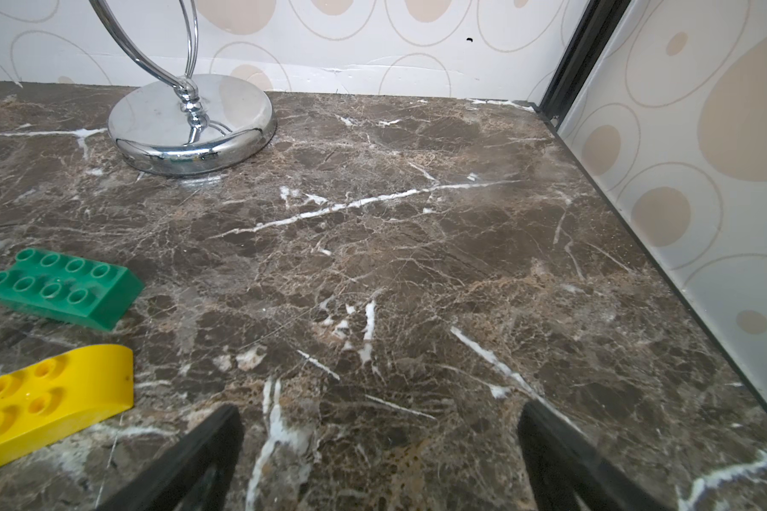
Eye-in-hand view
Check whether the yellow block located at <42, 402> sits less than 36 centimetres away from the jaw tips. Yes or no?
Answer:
yes
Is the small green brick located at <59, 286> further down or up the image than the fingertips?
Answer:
The small green brick located at <59, 286> is further up in the image.
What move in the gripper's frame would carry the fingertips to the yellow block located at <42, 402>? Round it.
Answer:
It's 6 inches left, 1 inch down and 1 inch forward in the gripper's frame.
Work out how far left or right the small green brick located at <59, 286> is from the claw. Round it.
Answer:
Estimate: 7 inches left.
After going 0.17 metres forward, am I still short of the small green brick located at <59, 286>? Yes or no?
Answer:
no
